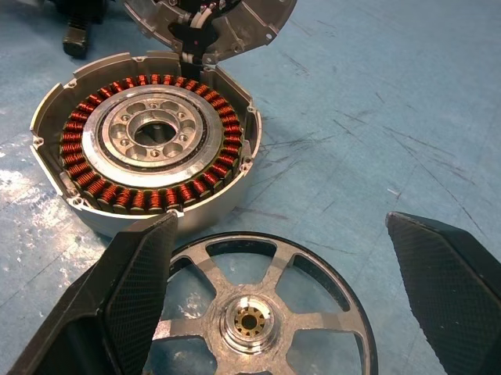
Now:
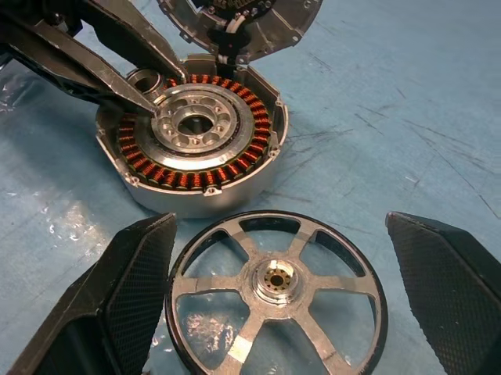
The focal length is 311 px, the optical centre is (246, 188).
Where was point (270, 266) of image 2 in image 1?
[241, 304]
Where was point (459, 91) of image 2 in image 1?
[438, 96]
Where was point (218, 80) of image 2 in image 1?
[182, 81]
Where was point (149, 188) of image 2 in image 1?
[96, 212]
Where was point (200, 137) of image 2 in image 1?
[160, 148]
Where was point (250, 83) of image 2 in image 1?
[218, 85]
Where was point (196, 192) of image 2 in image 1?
[153, 215]
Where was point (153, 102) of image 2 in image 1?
[105, 106]
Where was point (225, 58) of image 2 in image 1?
[190, 56]
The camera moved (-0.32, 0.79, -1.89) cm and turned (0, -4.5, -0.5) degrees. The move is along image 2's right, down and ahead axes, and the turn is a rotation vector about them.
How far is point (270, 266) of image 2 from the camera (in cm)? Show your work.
In image 1: (241, 304)
Lens distortion: small
Without the rotation = (241, 304) rotated by (0, 4.5, 0.5) degrees = (264, 304)
Parallax in y = 304 - 266 = 38 px
Pixels from centre = 304 - 188 = 116 px
Depth = (focal length * move down - pixels from centre * move ahead) / parallax = (311 * 0.79 - 116 * (-1.89)) / 38 = (245.69 - (-219.24)) / 38 = 464.93 / 38 = 12.2 cm
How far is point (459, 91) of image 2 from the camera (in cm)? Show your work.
In image 1: (438, 96)
Lens distortion: small
Without the rotation = (438, 96) rotated by (0, 4.5, 0.5) degrees = (474, 93)
Parallax in x = 474 - 459 = 15 px
Pixels from centre = 474 - 246 = 228 px
Depth = (focal length * move right - pixels from centre * move ahead) / parallax = (311 * (-0.32) - 228 * (-1.89)) / 15 = (-99.52 - (-430.92)) / 15 = 331.4 / 15 = 22.1 cm
